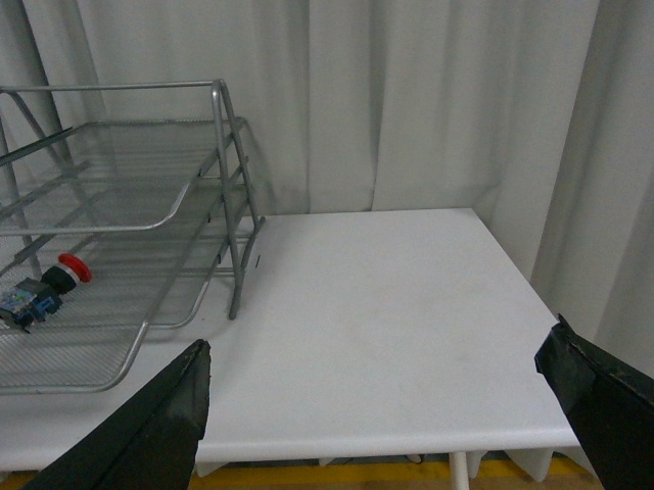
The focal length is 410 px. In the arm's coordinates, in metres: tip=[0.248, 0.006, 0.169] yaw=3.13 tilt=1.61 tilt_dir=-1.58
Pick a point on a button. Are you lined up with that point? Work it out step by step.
Button: pixel (44, 291)
Going straight down, the gripper lands: below the picture
Error right in the picture ≈ -0.279 m
Error up in the picture ≈ 0.238 m
Picture right, in the arm's axes = (cos(yaw), sin(yaw)) = (cos(3.13), sin(3.13)) = (-1.000, 0.012)
Picture up, in the arm's axes = (-sin(yaw), cos(yaw)) = (-0.012, -1.000)
Move = error right × picture right + error up × picture up = -0.279 × (-1.000, 0.012) + 0.238 × (-0.012, -1.000) = (0.276, -0.241) m
Goal = tip + move = (0.248, 0.006) + (0.276, -0.241) = (0.524, -0.235) m
Distance to move = √(0.276² + (-0.241)²) = 0.366 m
Lined up (within 0.02 m)? 0.366 ≥ 0.02, so no
